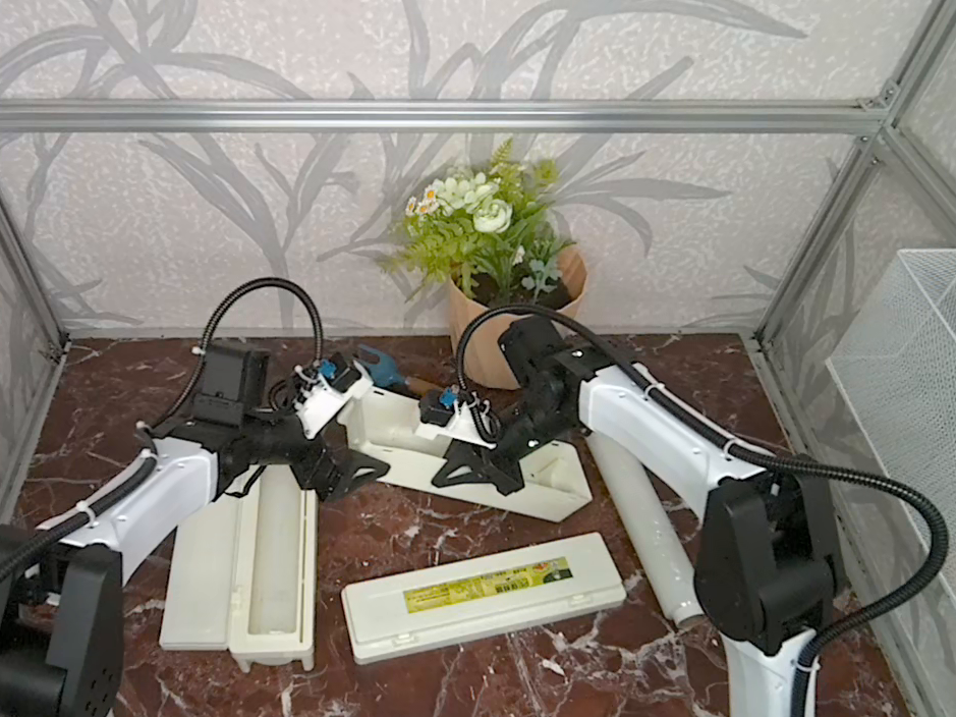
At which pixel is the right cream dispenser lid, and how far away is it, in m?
(515, 589), 0.914 m
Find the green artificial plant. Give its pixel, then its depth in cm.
(498, 227), 93.8 cm
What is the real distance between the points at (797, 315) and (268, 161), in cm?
85.8
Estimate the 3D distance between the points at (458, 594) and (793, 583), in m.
0.424
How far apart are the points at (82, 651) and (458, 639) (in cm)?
53.0
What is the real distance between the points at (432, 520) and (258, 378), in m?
0.370
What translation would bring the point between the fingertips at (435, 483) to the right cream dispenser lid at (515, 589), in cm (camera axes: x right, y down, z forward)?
9.9, 13.1, 1.5
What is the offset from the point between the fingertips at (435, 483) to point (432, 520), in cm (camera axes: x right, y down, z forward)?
0.4, 6.4, 11.4
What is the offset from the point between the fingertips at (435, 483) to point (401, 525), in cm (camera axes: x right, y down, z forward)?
-3.7, 6.9, 11.1
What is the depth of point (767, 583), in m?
0.555
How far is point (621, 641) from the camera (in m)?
0.910
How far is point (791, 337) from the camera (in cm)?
122.1
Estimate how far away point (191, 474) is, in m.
0.636
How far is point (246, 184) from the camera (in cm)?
106.0
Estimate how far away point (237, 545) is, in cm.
89.9
